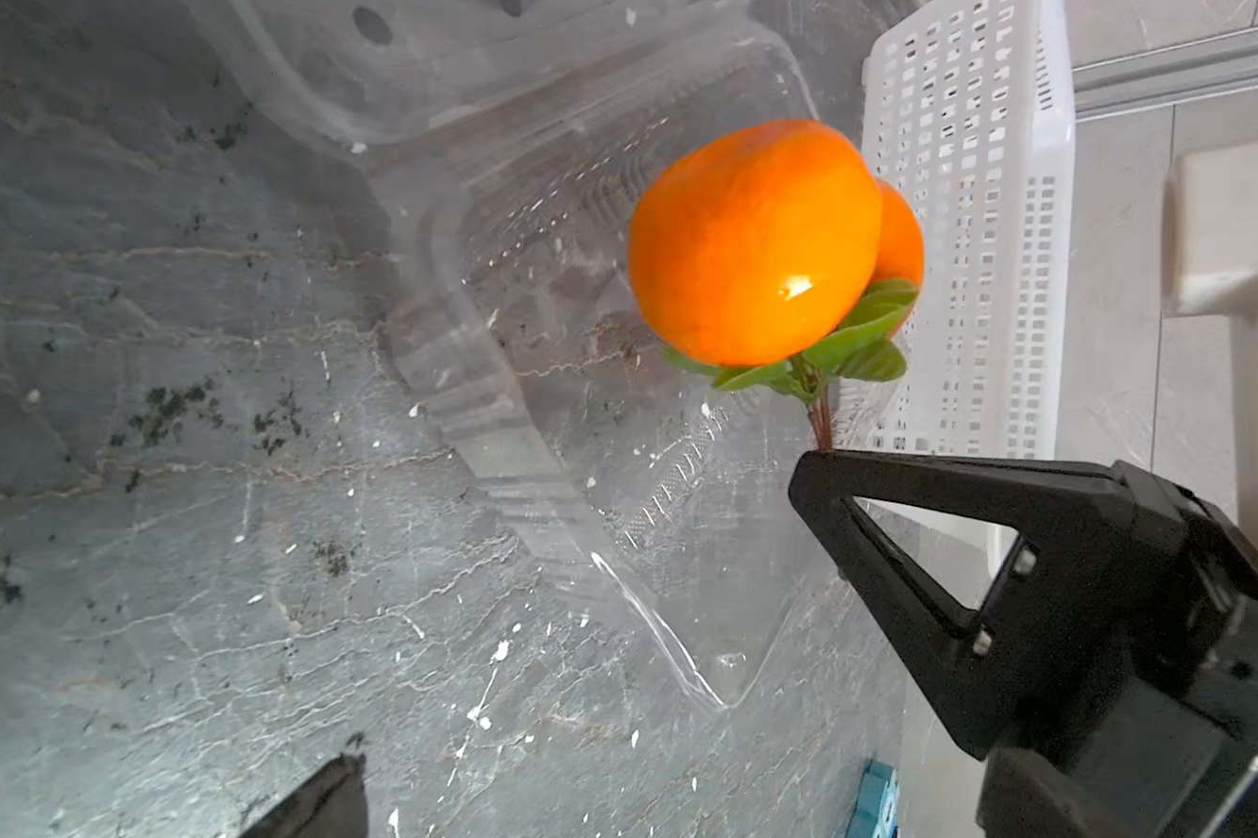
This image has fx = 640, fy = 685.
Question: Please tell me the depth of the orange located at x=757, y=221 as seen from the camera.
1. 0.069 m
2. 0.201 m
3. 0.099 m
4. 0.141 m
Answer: 4

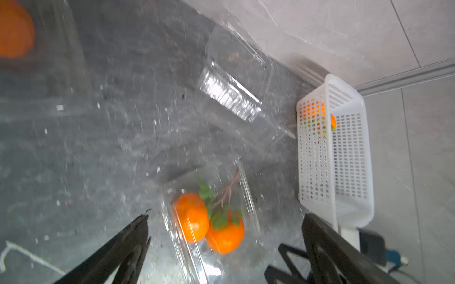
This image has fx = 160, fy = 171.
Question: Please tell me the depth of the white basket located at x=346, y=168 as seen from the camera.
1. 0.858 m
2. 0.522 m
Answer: 2

